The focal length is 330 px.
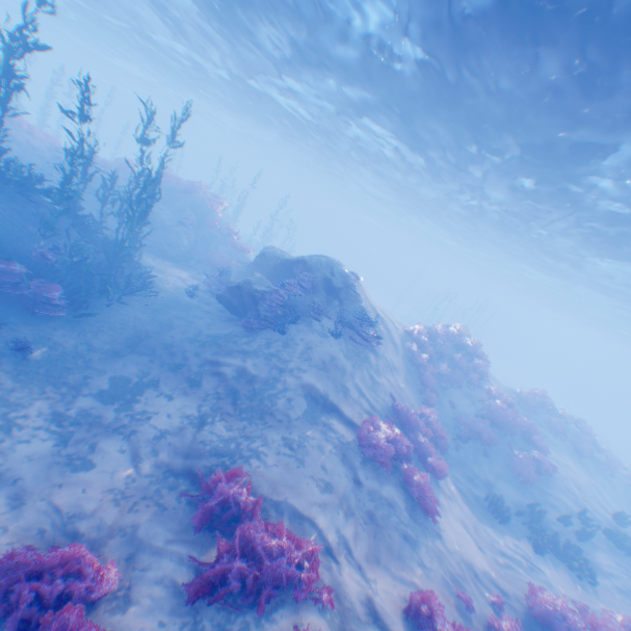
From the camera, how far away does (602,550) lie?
46.3 feet

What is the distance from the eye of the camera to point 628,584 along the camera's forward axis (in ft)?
41.7

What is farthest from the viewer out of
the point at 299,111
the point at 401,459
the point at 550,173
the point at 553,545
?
the point at 299,111

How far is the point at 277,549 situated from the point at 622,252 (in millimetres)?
24203

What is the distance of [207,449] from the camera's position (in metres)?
8.25

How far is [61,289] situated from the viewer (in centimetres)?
992

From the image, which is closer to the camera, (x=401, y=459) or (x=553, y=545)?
(x=401, y=459)

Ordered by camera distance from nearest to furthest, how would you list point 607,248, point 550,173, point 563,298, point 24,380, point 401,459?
point 24,380, point 401,459, point 550,173, point 607,248, point 563,298

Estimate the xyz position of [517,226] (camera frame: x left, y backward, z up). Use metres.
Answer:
(-14.80, -24.58, 6.57)

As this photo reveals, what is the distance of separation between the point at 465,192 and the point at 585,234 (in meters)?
7.57

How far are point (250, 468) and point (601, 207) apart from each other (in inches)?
752

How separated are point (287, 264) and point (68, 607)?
13.5 m

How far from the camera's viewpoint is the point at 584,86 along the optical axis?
9723mm

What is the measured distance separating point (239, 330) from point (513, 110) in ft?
42.6

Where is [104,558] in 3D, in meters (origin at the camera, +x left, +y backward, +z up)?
(3.60, -5.65, -4.15)

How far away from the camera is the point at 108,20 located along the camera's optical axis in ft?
89.6

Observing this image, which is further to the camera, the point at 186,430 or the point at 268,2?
the point at 268,2

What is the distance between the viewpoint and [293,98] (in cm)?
2275

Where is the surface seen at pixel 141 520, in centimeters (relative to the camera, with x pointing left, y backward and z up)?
(338, -645, -398)

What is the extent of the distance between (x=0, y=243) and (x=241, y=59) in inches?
732

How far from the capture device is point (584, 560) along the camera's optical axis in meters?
12.8

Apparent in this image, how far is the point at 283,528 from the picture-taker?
6.55 meters

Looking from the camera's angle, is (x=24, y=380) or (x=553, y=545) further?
(x=553, y=545)
